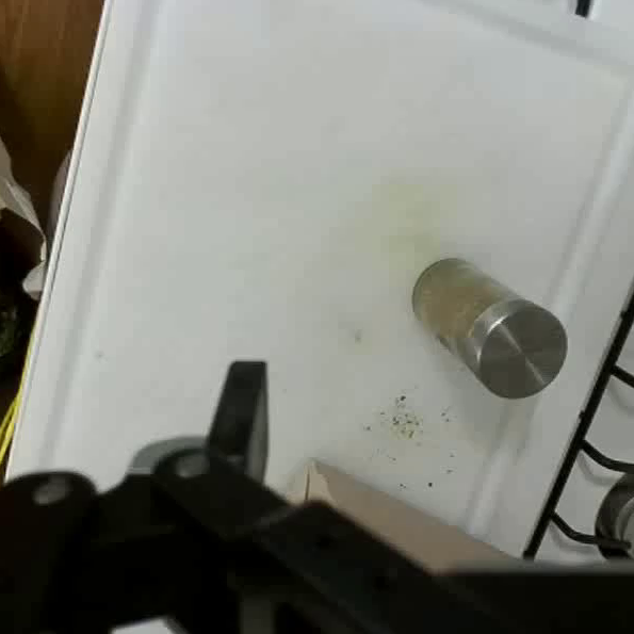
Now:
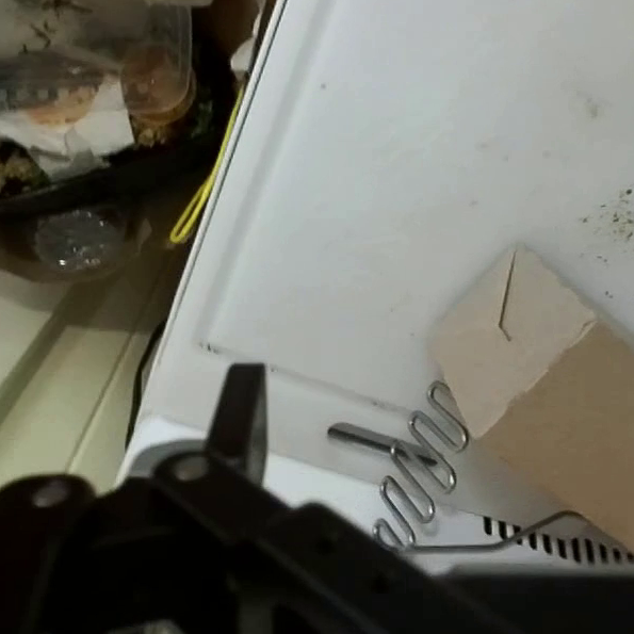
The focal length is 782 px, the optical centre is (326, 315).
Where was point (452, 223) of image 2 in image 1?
hidden
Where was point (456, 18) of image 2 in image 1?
[215, 279]
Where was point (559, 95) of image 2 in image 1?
[324, 328]
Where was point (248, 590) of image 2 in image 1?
on the gripper
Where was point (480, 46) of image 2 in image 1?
[242, 299]
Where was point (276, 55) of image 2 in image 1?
[47, 334]
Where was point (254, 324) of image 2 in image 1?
hidden
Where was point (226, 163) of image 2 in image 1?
[14, 434]
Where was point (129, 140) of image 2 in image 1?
out of view
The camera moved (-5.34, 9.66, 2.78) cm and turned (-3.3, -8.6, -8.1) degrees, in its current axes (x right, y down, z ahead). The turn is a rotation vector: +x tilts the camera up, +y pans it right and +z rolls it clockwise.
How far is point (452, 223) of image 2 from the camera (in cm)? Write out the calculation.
Match in image 1: hidden, so can't triangulate
Estimated depth ≈ 41.2 cm
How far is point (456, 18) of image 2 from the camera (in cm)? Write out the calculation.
Match in image 1: (215, 279)
Lens distortion: small
Corrected for the turn = (215, 279) rotated by (3.3, 8.6, 8.1) degrees = (342, 227)
Parallax in y = 227 - 18 = 209 px
Pixels from centre = 227 - 315 = -88 px
Depth = (focal length × move down - pixels from centre × move ahead) / parallax = (782 × 9.66 - (-88) × 2.78) / 209 = (7554.12 - (-244.64)) / 209 = 7798.76 / 209 = 37.3 cm
